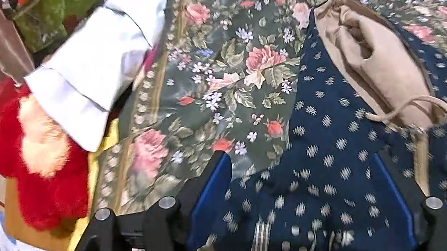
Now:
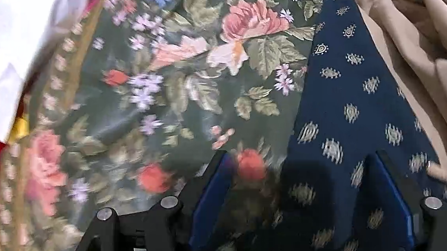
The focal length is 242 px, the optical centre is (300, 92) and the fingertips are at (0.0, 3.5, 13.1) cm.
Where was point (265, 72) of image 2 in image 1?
[275, 85]
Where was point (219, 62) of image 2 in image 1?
[250, 83]
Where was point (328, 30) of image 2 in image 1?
[306, 57]
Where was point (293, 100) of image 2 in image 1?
[291, 96]
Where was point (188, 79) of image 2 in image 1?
[235, 93]
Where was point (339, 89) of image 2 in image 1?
[314, 84]
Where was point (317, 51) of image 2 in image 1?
[301, 69]
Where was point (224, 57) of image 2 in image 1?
[252, 80]
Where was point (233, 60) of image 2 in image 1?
[257, 81]
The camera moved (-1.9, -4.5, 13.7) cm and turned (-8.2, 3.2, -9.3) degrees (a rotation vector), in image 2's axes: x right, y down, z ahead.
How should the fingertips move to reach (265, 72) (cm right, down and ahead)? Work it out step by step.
Match in image 1: (275, 85)
Lens distortion: small
Corrected for the turn = (275, 85) rotated by (8.2, -3.2, 9.3) degrees = (265, 45)
Disparity in y = 45 − 72 = -27 px
Pixels from centre = 45 − 92 = -47 px
Depth = (focal length × move down − pixels from centre × move ahead) ÷ disparity = (242 × (-4.5) − (-47) × 13.7) ÷ (-27) = (-1089 − (-643.9)) ÷ (-27) = -445.1 ÷ (-27) = 16.5 cm
Right of the camera = (x − centre x) × depth ÷ focal length = (265 − 300) × 16.5 ÷ 242 = -2.4 cm
Down from the camera = (y − centre y) × depth ÷ focal length = (72 − 92) × 16.5 ÷ 242 = -1.4 cm
Offset = (right, down, depth) − fingertips = (-2.4, -1.4, 16.5) − (0.0, 3.5, 13.1) = (-2.4, -4.9, 3.4) cm
Between the fingers? no
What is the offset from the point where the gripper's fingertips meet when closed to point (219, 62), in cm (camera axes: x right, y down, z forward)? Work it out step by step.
Match in image 1: (250, 83)
Lens distortion: small
Corrected for the turn = (250, 83) rotated by (8.2, -3.2, 9.3) degrees = (240, 38)
Disparity in y = 38 − 62 = -24 px
Pixels from centre = 38 − 92 = -54 px
Depth = (focal length × move down − pixels from centre × move ahead) ÷ disparity = (242 × (-4.5) − (-54) × 13.7) ÷ (-24) = (-1089 − (-739.8)) ÷ (-24) = -349.2 ÷ (-24) = 14.5 cm
Right of the camera ≈ -5.1 cm
Down from the camera ≈ -1.9 cm
Offset = (right, down, depth) − fingertips = (-5.1, -1.9, 14.5) − (0.0, 3.5, 13.1) = (-5.1, -5.4, 1.4) cm
Between the fingers? no
